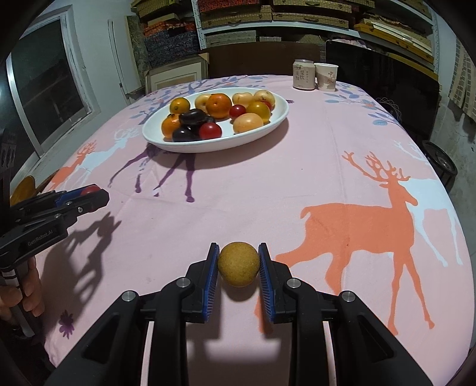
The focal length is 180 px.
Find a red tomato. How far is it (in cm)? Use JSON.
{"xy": [208, 130], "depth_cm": 23.0}
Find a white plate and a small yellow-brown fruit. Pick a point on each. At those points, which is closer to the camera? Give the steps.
White plate: at (151, 130), depth ≈ 27.7 cm
Small yellow-brown fruit: at (238, 260), depth ≈ 10.7 cm
Depths: 10.7 < 27.7
Closer to the camera: small yellow-brown fruit
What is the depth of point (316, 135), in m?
0.253
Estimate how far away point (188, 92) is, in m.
0.512
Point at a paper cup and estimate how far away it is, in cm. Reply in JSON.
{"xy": [326, 73], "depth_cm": 36.6}
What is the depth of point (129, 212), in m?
0.195
